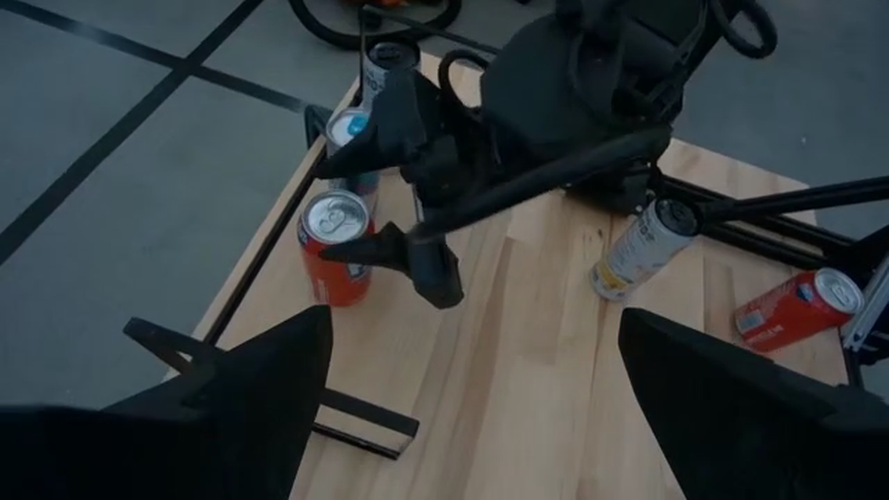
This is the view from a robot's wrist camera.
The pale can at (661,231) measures five centimetres across.
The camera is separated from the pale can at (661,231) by forty-five centimetres.
